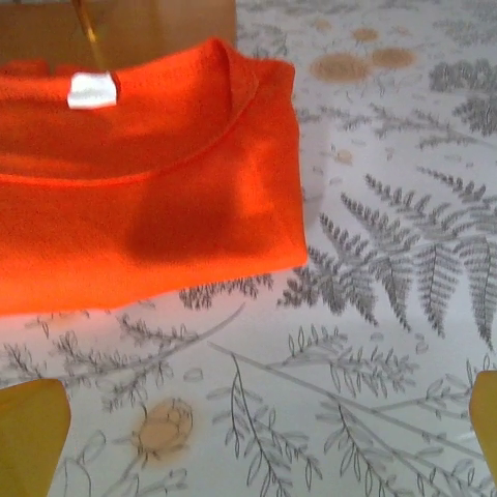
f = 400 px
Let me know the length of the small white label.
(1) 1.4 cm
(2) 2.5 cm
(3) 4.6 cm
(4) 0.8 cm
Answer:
2
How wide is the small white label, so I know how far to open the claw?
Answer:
1.8 cm
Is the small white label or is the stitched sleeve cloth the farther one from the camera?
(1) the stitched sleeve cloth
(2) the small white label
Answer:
2
